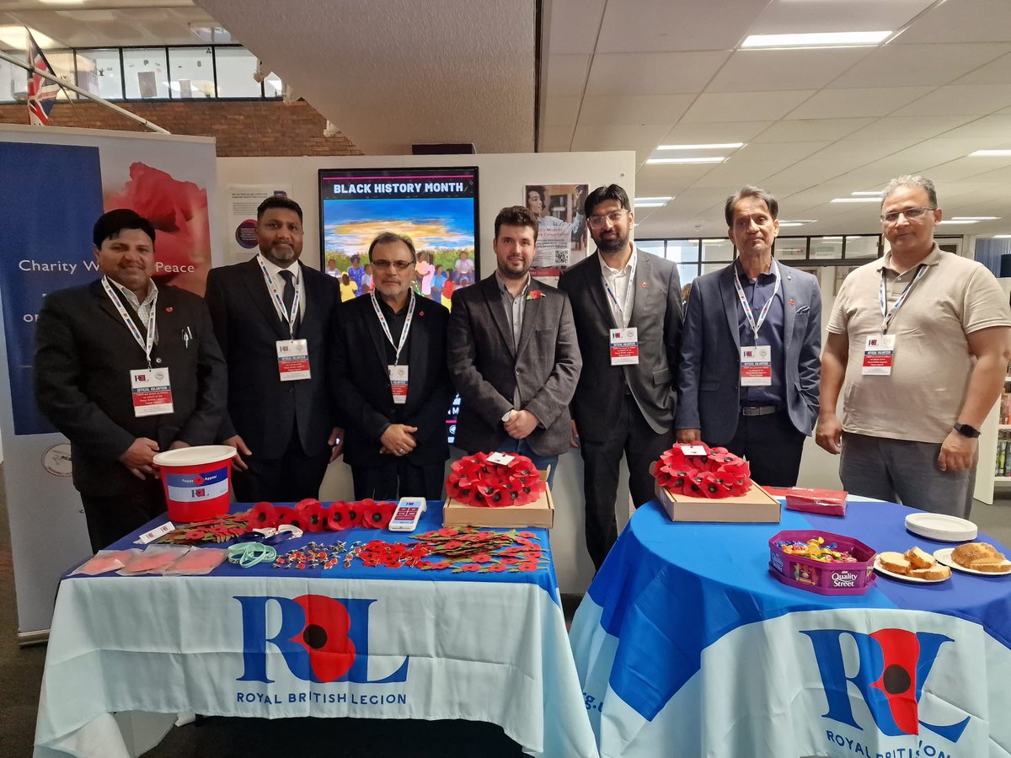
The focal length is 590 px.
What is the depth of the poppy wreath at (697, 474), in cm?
184.9
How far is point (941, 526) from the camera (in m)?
1.600
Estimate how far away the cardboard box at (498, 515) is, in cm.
176.5
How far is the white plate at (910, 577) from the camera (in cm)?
134.5
